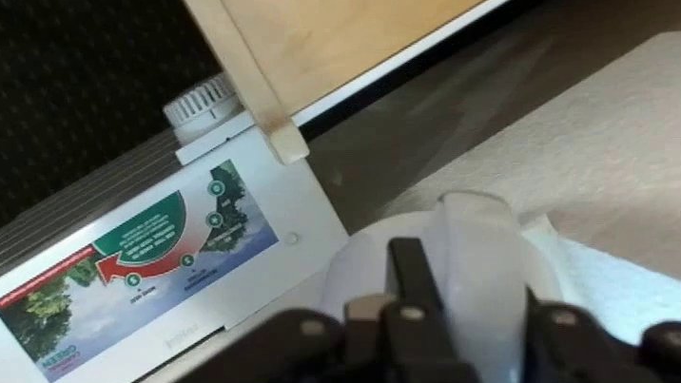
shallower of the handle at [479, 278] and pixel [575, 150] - the handle at [479, 278]
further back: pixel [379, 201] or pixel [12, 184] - pixel [12, 184]
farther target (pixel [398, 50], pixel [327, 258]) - pixel [327, 258]
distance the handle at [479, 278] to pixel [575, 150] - 387 millimeters
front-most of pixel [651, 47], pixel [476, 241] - pixel [476, 241]
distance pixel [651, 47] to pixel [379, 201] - 280 millimeters
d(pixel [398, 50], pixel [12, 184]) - 876 millimeters
